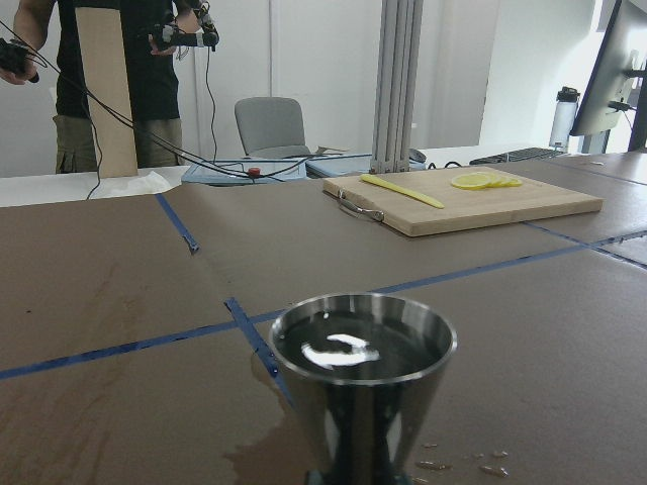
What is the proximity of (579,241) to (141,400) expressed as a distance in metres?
0.49

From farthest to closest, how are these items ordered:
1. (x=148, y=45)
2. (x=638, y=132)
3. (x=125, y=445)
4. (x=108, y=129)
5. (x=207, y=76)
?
(x=207, y=76), (x=148, y=45), (x=638, y=132), (x=108, y=129), (x=125, y=445)

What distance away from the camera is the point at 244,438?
0.25 m

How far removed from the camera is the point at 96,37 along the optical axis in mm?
1097

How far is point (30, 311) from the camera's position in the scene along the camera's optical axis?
0.36 meters

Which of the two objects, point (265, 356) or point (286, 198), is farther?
point (286, 198)

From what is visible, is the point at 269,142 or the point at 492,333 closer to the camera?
the point at 492,333

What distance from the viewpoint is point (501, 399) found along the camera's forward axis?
280mm

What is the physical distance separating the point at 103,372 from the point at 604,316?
0.38m

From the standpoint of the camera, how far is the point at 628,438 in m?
0.25

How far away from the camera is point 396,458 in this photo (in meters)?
0.18

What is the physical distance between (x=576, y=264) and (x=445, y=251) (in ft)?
0.43

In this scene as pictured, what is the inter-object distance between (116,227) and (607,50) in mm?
1145

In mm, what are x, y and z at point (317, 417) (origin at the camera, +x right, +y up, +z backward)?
(-2, -63, -172)

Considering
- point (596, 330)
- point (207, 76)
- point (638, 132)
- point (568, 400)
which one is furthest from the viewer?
point (207, 76)

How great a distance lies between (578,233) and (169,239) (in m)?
0.48

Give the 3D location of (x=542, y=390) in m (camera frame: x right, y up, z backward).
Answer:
(0.134, -0.090, -0.289)

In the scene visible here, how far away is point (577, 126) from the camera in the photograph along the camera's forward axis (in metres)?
1.17

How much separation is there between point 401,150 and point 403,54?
0.510 ft

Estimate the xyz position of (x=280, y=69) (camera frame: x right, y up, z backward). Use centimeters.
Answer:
(-24.4, 99.1, -264.5)

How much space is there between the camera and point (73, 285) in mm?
407

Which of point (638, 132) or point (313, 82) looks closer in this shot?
point (638, 132)

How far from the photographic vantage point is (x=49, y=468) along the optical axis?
224 mm
